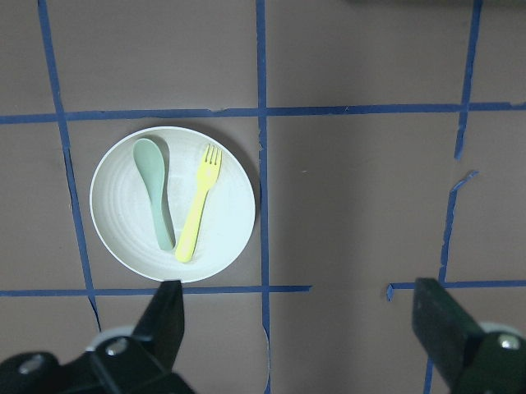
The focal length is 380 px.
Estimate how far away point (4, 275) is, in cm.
51.4
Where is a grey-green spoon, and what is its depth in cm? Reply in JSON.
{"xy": [149, 159], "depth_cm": 46.6}
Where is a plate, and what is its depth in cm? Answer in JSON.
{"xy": [119, 200], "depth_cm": 48.3}
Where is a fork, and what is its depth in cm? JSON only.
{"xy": [210, 160], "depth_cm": 46.4}
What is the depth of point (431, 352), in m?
0.128
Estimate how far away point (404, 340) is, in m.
0.546
